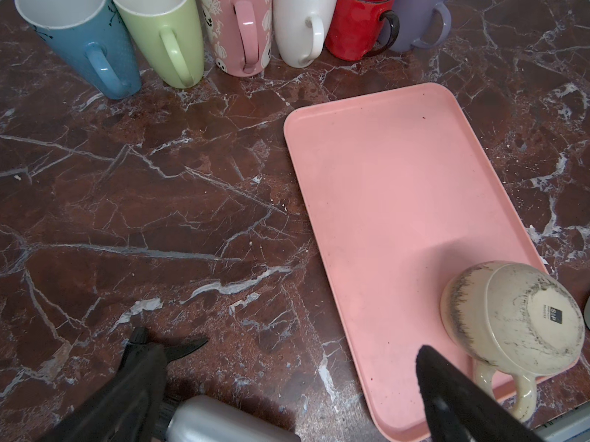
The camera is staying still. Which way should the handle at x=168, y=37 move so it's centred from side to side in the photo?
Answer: right
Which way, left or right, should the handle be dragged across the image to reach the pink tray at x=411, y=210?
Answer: right
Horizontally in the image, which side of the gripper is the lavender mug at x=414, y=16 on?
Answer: right
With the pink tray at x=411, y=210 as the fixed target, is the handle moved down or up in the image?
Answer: down
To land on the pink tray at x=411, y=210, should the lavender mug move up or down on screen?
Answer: down
